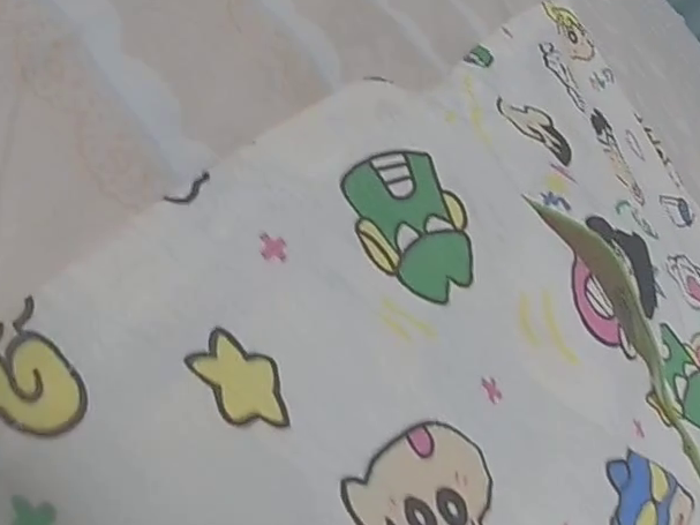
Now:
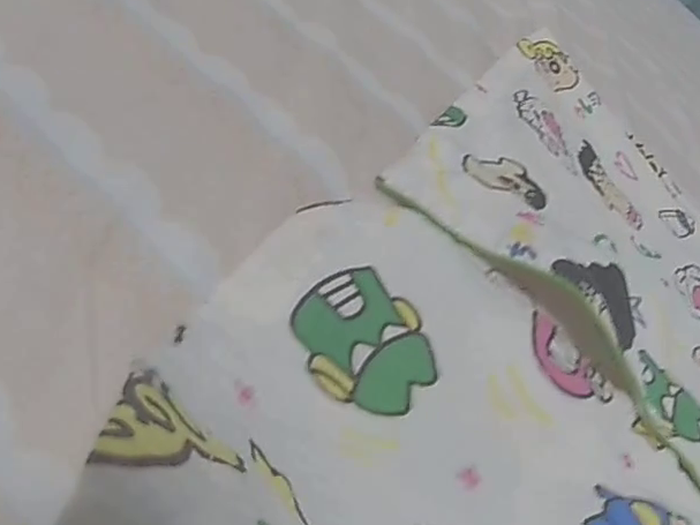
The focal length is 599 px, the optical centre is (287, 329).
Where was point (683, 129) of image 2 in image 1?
[683, 136]
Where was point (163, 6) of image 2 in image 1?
out of view
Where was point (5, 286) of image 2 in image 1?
out of view
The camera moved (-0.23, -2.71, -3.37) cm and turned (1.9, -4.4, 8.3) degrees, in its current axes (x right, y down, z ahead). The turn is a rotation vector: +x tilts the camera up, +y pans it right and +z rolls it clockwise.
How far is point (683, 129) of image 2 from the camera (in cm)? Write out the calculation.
Match in image 1: (683, 136)
Lens distortion: too large to triangulate
Estimated depth: about 48.2 cm
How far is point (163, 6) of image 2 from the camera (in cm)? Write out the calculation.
Match in image 1: out of view, so can't triangulate
Estimated depth: about 24.9 cm
